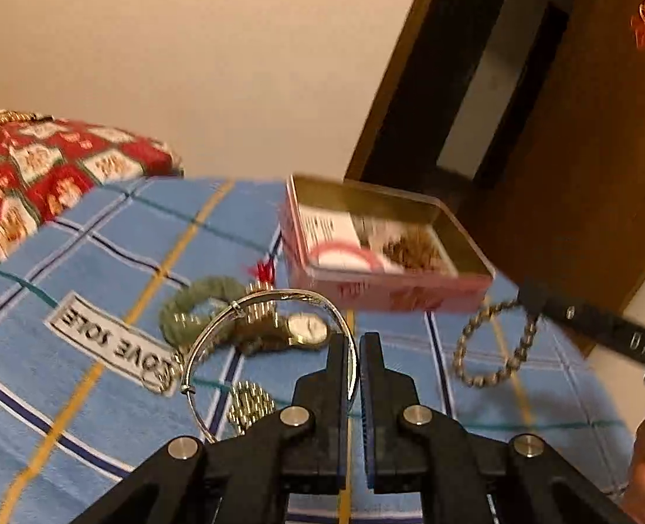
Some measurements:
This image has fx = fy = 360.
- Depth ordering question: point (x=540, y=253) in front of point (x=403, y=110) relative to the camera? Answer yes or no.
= Yes.
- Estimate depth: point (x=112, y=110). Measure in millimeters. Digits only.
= 1196
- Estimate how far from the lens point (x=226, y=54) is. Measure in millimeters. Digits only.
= 1132
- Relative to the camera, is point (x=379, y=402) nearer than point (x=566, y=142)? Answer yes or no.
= Yes.
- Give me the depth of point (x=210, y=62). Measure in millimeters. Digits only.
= 1143
